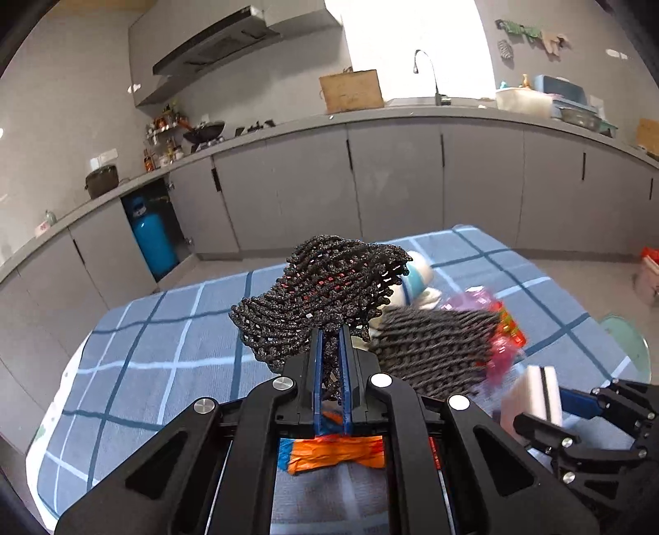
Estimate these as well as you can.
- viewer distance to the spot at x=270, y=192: 132.1 centimetres
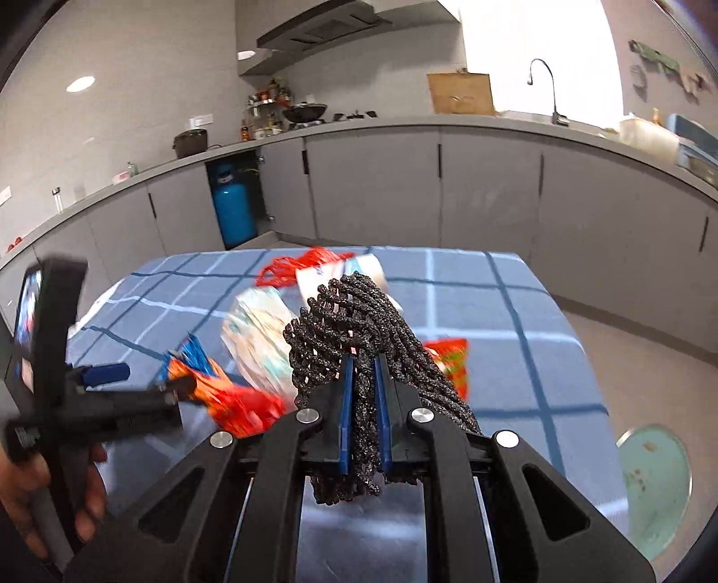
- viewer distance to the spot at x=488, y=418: 19.8 centimetres
